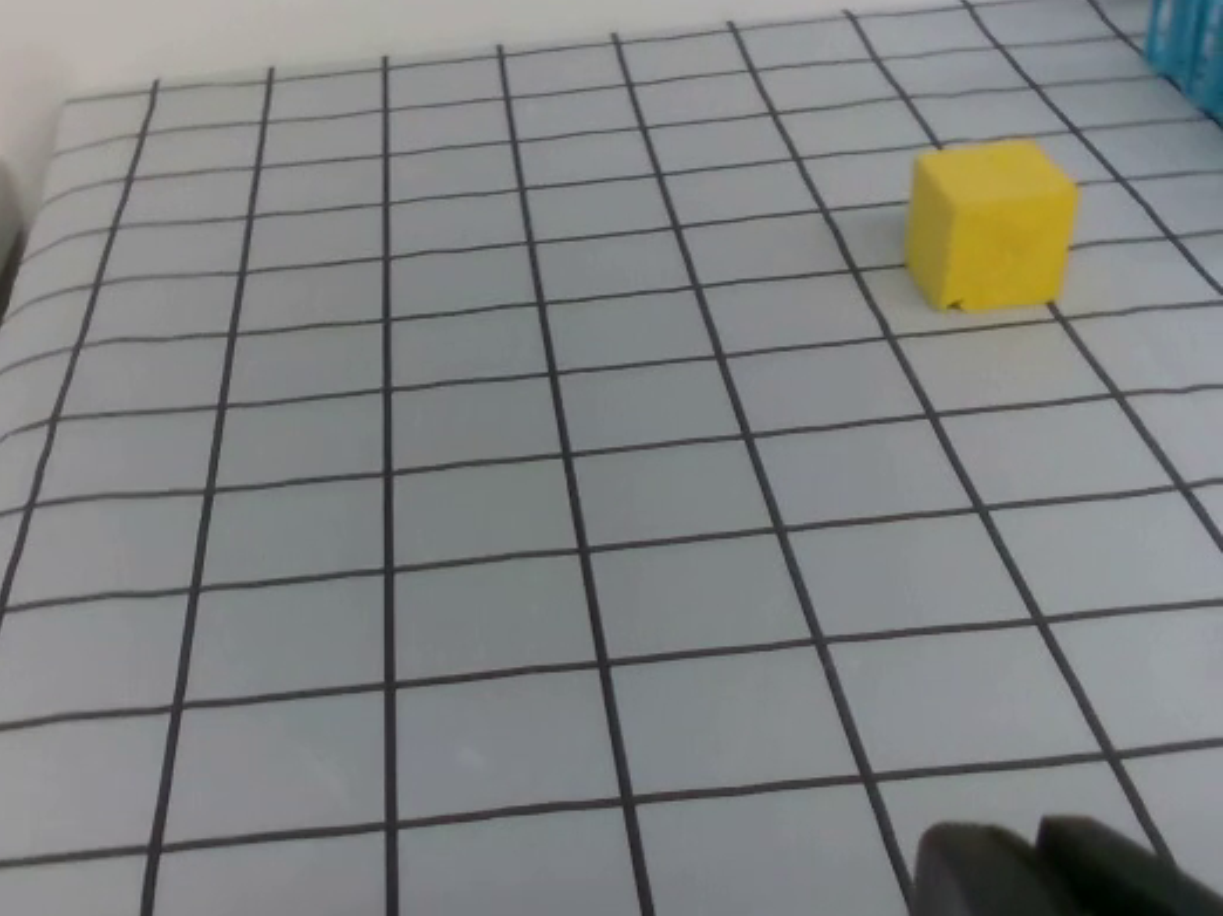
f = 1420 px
Give me the width of the yellow cube, please. Use cm. Format: JSON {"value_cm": 4.7}
How far off is the yellow cube from whoever took this picture in cm? Format: JSON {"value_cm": 40.7}
